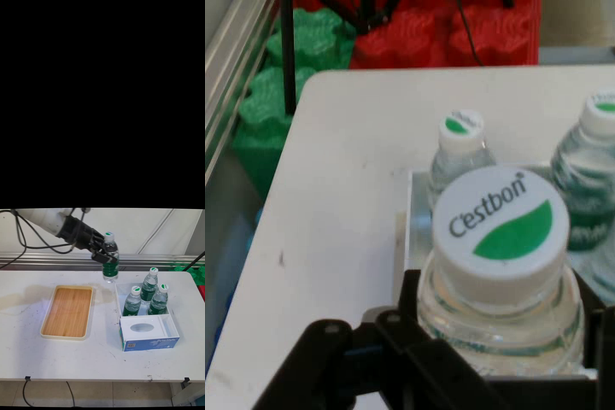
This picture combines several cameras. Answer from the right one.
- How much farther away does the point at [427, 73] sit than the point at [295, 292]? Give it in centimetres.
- ~17 centimetres.
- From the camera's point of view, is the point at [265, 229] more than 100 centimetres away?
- No.
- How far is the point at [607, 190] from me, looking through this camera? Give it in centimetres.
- ~39 centimetres.
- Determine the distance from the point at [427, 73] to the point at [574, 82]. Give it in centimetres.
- ~18 centimetres.
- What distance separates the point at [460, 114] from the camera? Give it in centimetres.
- ~36 centimetres.
